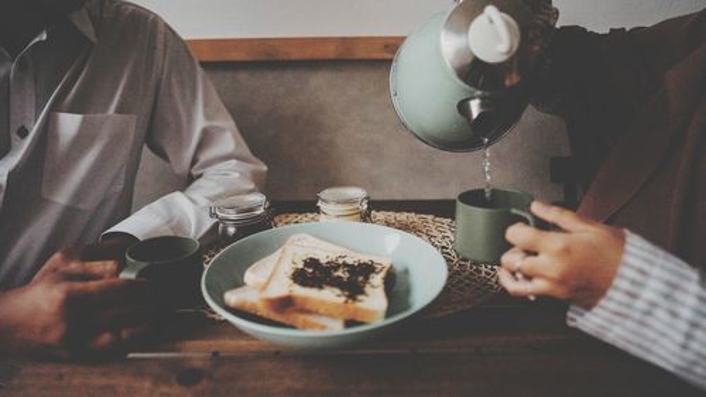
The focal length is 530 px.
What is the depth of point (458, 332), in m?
0.51
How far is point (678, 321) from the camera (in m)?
0.44
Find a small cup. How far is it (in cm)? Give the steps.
Position in the image: (167, 266)
Opposite edges: (126, 252), (199, 277)
Size in the image = √((199 − 126)² + (277 − 252)²) = 77 px
Real size ≈ 7.5 cm
Depth = focal length × real size ÷ size in the image = 530 × 7.5 ÷ 77 = 51.6 cm
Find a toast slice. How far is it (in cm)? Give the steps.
Position in the image: (329, 284)
Opposite edges: (270, 279), (384, 288)
Size in the image = √((384 − 270)² + (288 − 279)²) = 114 px
Real size ≈ 10.9 cm
Depth = focal length × real size ÷ size in the image = 530 × 10.9 ÷ 114 = 50.7 cm
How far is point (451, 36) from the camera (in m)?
0.48
